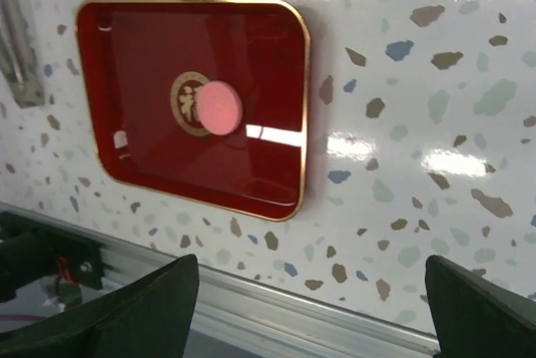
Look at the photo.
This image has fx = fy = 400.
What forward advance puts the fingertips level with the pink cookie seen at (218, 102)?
7.9 in
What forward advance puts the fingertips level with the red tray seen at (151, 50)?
10.1 in
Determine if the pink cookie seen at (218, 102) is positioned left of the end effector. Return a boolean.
true
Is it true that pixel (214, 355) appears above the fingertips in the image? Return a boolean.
false
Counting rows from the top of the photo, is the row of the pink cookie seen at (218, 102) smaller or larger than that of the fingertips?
smaller
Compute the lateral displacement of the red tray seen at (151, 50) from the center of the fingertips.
left: 5.7 in
